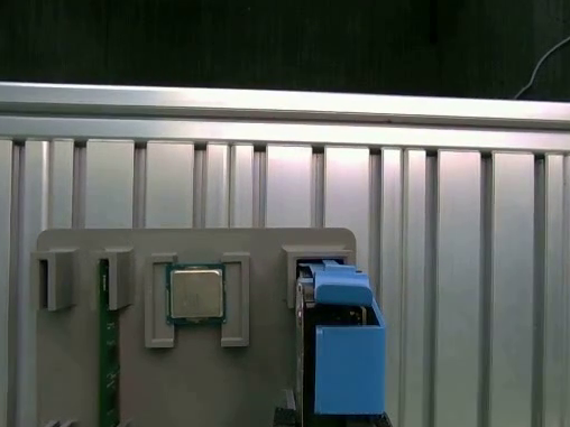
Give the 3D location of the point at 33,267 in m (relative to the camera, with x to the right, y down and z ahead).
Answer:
(-0.149, 0.032, 0.266)

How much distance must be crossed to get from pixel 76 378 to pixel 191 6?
108.2 cm

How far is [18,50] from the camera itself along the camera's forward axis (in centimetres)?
114.3

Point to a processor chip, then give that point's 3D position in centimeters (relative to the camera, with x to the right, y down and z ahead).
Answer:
(194, 294), at (-5.6, 5.0, 27.5)

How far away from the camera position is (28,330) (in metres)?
0.290

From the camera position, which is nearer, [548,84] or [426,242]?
[426,242]

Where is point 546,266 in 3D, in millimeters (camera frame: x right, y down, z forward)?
(187, 37, 305)

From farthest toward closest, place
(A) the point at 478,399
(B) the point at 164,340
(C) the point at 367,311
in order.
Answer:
(A) the point at 478,399 > (B) the point at 164,340 > (C) the point at 367,311

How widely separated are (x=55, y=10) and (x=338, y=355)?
130.9 centimetres

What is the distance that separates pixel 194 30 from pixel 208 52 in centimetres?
6.5

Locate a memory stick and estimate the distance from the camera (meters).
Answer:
(109,367), 0.270 meters

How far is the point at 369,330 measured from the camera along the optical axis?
120mm

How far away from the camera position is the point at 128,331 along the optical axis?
0.285m

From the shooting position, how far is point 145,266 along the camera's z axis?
0.924 feet

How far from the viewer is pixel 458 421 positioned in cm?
29.7

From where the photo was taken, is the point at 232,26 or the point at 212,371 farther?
the point at 232,26

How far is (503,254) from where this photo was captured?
0.305 m

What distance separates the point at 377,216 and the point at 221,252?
109 mm

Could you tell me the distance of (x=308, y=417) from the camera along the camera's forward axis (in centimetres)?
12.3
